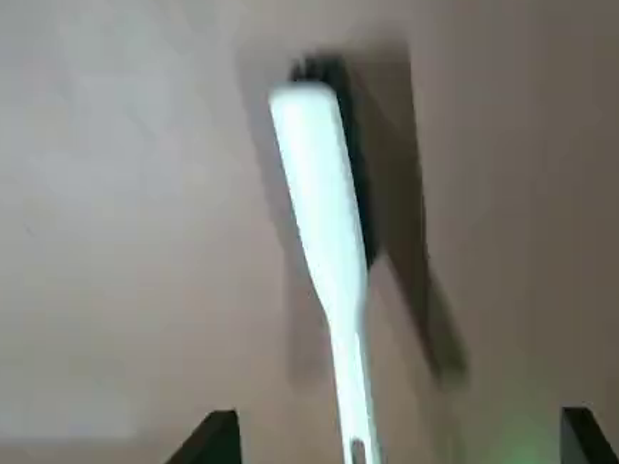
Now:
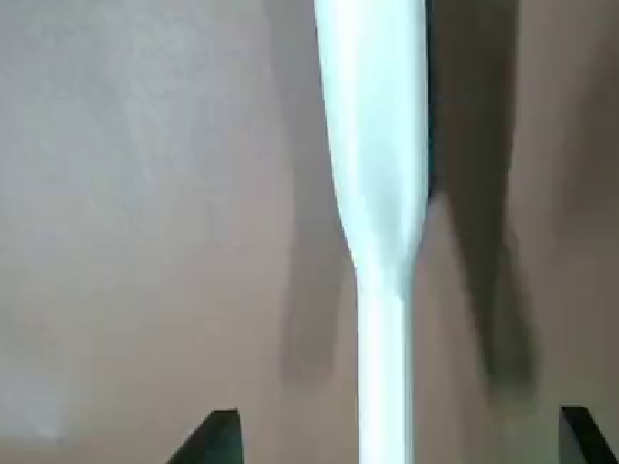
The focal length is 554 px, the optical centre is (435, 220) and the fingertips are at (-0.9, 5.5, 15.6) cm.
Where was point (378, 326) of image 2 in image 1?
[343, 352]
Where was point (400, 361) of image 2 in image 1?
[359, 372]
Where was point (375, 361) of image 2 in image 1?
[343, 374]
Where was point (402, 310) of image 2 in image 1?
[359, 341]
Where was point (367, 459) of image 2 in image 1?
[346, 433]
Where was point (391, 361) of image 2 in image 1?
[354, 373]
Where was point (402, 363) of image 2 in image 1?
[362, 373]
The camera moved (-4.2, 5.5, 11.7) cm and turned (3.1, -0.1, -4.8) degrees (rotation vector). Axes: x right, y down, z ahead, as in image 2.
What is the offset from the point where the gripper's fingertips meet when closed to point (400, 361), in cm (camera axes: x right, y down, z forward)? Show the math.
Same point in image 1: (359, 372)
Lens distortion: small
Corrected for the turn = (359, 372) rotated by (-3.1, 0.1, 4.8) degrees = (345, 398)
Shift in x = 345 - 400 = -55 px
Pixels from centre = 345 - 435 = -90 px
Depth = (focal length * move right - pixels from centre * move ahead) / shift = (554 * (-4.2) - (-90) * 11.7) / (-55) = (-2326.8 - (-1053)) / (-55) = -1273.8 / (-55) = 23.2 cm
Right of the camera = (x - centre x) * depth / focal length = (400 - 435) * 23.2 / 554 = -1.5 cm
Down from the camera = (y - centre y) * depth / focal length = (361 - 220) * 23.2 / 554 = 5.9 cm
From the fingertips = (right, down, depth) - fingertips = (-1.5, 5.9, 23.2) - (-0.9, 5.5, 15.6) = (-0.6, 0.4, 7.6) cm
Between the fingers? no
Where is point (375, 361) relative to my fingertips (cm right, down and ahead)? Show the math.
Same point in image 1: (343, 374)
Lens distortion: small
Corrected for the turn = (343, 374) rotated by (-3.1, 0.1, 4.8) degrees = (328, 398)
Shift in x = 328 - 375 = -47 px
Pixels from centre = 328 - 435 = -107 px
Depth = (focal length * move right - pixels from centre * move ahead) / shift = (554 * (-4.2) - (-107) * 11.7) / (-47) = (-2326.8 - (-1251.9)) / (-47) = -1074.9 / (-47) = 22.9 cm
Right of the camera = (x - centre x) * depth / focal length = (375 - 435) * 22.9 / 554 = -2.5 cm
Down from the camera = (y - centre y) * depth / focal length = (361 - 220) * 22.9 / 554 = 5.8 cm
From the fingertips = (right, down, depth) - fingertips = (-2.5, 5.8, 22.9) - (-0.9, 5.5, 15.6) = (-1.6, 0.3, 7.3) cm
Between the fingers? no
